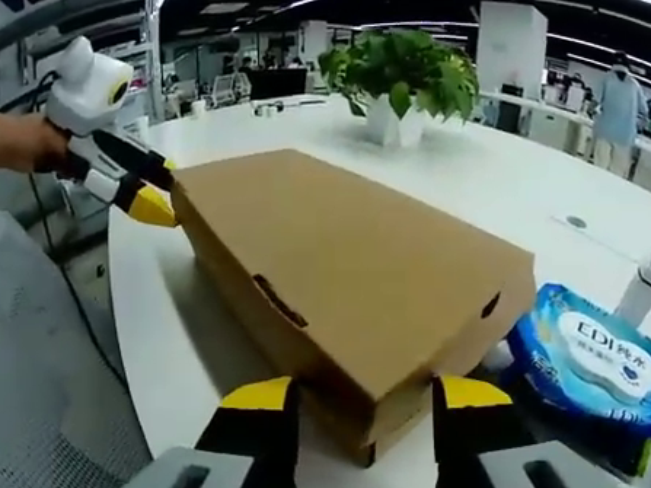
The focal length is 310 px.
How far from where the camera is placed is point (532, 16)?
3262 mm

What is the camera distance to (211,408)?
0.612 ft

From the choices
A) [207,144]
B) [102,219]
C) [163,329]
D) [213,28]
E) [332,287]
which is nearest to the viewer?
[332,287]

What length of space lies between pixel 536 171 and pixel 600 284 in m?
0.420

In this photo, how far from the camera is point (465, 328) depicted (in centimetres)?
11.2

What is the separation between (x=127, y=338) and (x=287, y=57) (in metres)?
6.940

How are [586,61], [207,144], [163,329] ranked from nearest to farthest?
[163,329] < [207,144] < [586,61]

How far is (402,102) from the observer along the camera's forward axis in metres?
0.539

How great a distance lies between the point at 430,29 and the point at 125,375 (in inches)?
275.40

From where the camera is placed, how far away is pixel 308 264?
14.4 centimetres

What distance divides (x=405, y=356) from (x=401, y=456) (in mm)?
107

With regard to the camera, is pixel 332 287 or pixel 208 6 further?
pixel 208 6

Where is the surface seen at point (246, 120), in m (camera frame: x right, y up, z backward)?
(-0.309, 0.467, -1.079)

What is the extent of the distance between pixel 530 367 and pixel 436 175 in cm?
43.4

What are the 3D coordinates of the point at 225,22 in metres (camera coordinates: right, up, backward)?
(-2.368, 4.773, -5.170)

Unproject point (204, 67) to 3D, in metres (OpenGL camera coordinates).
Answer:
(-2.729, 3.756, -5.492)

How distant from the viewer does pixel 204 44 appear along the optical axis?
5.287m

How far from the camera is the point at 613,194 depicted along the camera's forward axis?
48.6 cm

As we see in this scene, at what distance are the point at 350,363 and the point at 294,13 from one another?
293.12 inches

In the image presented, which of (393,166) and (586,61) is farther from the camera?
(586,61)

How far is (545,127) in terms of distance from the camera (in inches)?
89.75

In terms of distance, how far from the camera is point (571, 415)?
12.4cm

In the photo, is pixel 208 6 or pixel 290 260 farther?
pixel 208 6
